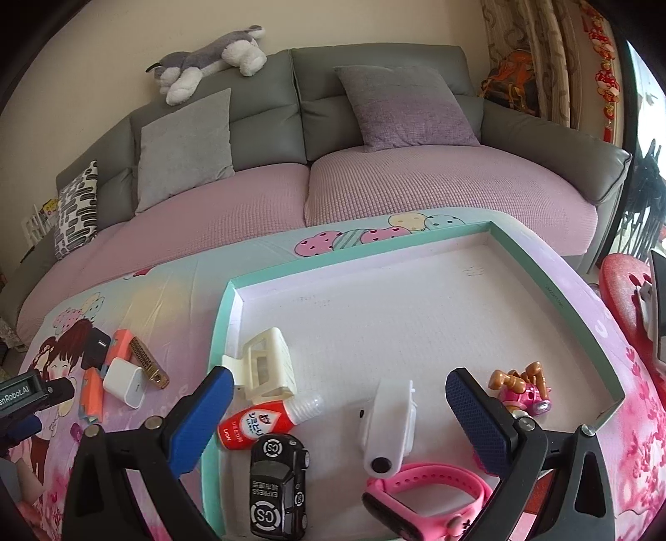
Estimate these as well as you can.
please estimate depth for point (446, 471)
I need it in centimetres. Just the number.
10.7
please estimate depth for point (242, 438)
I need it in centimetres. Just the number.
13.9
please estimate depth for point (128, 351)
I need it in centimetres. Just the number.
22.1
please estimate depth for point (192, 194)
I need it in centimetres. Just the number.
62.7
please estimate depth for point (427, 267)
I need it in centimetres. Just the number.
24.5
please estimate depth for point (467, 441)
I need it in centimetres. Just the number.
12.7
